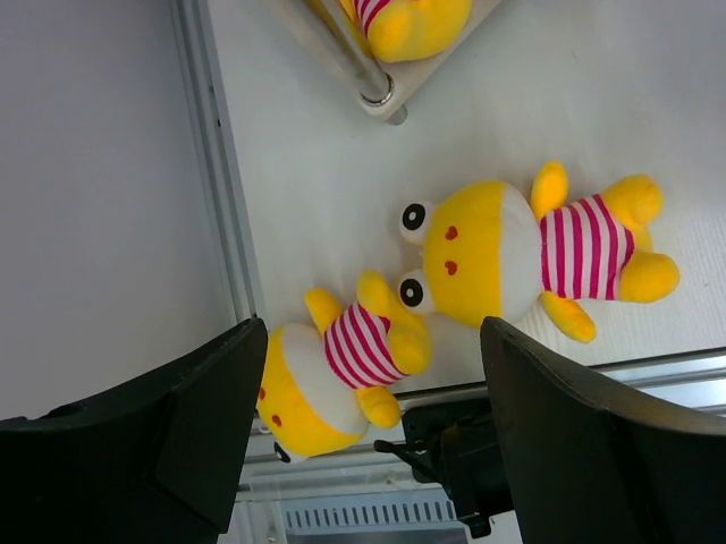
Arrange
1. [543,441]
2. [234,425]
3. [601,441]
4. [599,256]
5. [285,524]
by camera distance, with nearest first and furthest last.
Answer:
1. [601,441]
2. [543,441]
3. [234,425]
4. [599,256]
5. [285,524]

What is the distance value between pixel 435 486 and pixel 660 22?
461mm

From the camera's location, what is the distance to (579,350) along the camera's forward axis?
1.289ft

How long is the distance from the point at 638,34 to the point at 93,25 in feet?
1.673

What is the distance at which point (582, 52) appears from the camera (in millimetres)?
389

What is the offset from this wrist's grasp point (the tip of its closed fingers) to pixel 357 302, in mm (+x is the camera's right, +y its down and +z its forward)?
(-11, 7, 252)

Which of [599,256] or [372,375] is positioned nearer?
[599,256]

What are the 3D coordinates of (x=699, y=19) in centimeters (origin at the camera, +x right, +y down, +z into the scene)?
(27.4, -21.0, 36.4)

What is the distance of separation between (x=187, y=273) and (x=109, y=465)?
0.465 m

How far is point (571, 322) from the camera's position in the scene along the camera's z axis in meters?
0.343

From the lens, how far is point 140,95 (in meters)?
0.476

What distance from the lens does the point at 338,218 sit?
1.502 ft

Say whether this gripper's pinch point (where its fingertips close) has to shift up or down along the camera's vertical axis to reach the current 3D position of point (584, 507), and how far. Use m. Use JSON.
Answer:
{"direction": "down", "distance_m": 0.021}

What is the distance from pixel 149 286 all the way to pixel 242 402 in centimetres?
37.0

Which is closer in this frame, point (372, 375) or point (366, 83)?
point (366, 83)

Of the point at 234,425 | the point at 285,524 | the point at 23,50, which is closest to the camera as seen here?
the point at 234,425

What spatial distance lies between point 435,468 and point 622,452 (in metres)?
0.274

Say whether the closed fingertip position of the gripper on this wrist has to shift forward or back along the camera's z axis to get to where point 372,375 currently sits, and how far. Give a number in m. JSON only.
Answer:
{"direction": "forward", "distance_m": 0.234}

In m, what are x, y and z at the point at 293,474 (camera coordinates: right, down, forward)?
(-0.081, 0.215, 0.471)

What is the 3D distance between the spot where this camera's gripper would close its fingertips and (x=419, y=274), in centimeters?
23.9

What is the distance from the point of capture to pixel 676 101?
0.369m

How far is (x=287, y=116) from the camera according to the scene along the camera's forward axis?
474 millimetres

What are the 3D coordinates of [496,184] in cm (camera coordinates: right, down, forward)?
(10.3, -7.2, 35.9)

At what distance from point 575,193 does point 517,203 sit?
83mm

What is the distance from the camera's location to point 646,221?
0.323m

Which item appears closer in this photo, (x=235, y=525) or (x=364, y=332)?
(x=364, y=332)

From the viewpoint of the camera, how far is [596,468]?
0.071 meters
